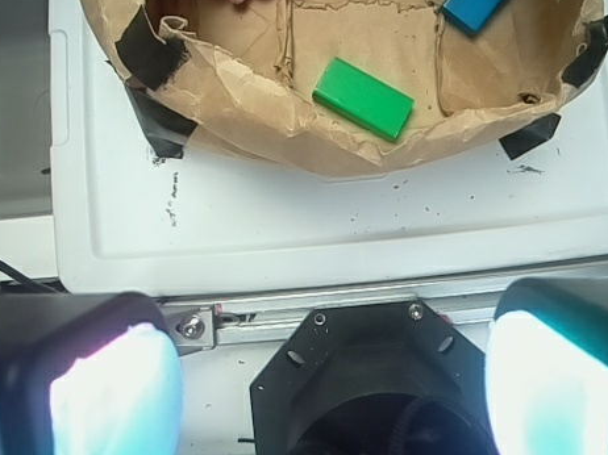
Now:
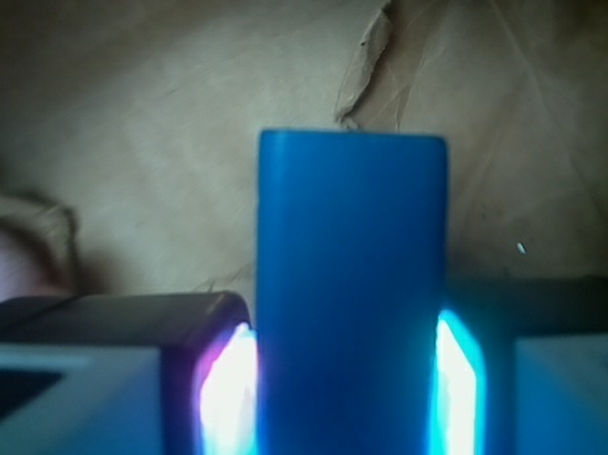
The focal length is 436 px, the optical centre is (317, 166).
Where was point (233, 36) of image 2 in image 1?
out of view
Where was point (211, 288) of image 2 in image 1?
[348, 2]
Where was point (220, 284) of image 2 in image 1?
[353, 2]
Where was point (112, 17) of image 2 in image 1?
out of view
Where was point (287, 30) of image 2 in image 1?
out of view
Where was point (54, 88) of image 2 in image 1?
out of view
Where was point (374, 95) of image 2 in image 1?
out of view
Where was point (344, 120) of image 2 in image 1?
out of view
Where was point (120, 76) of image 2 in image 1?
out of view
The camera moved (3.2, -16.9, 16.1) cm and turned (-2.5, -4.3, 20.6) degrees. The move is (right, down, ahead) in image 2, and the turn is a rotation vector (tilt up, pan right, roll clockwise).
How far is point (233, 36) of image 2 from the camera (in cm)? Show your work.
Same point in image 1: out of view, so can't triangulate
Depth: about 13.0 cm
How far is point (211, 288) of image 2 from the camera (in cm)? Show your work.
Same point in image 1: (348, 2)
Lens distortion: small
Without the rotation = (348, 2) rotated by (2.5, 4.3, -20.6) degrees = (317, -27)
Disparity in y = -27 - 288 = -315 px
Pixels from centre = -27 - 166 = -193 px
Depth = (focal length * move down - pixels from centre * move ahead) / disparity = (436 * (-16.9) - (-193) * 16.1) / (-315) = (-7368.4 - (-3107.3)) / (-315) = -4261.1 / (-315) = 13.5 cm
